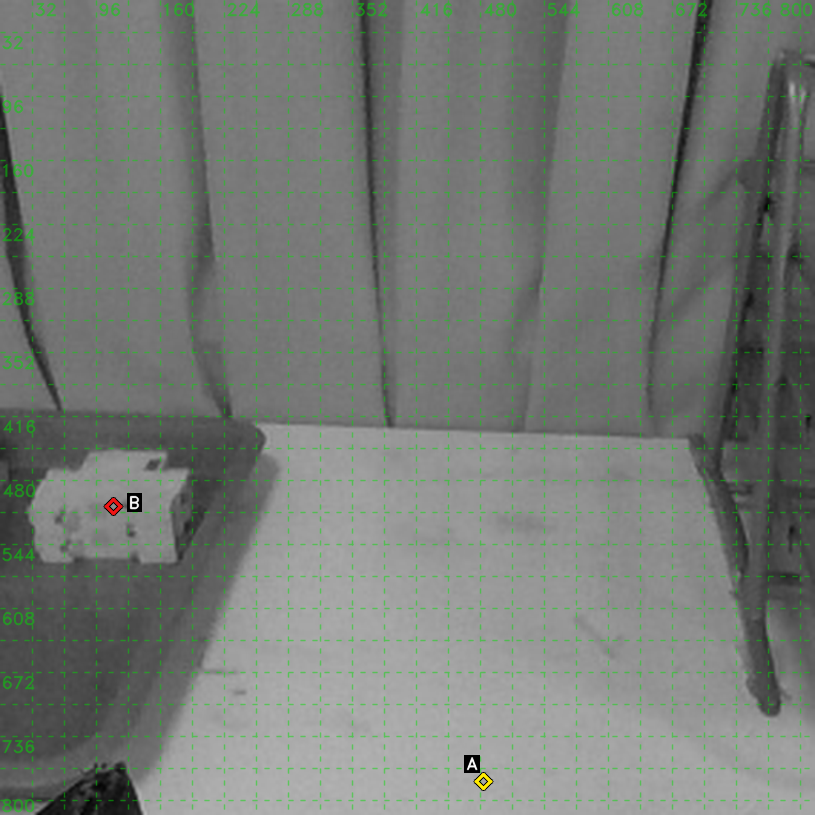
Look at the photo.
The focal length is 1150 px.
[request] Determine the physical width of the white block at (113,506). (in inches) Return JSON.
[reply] {"value_in": 3.3}
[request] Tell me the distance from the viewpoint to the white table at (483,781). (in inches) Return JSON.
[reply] {"value_in": 18.8}
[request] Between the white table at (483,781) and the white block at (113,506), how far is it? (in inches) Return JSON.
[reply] {"value_in": 9.8}
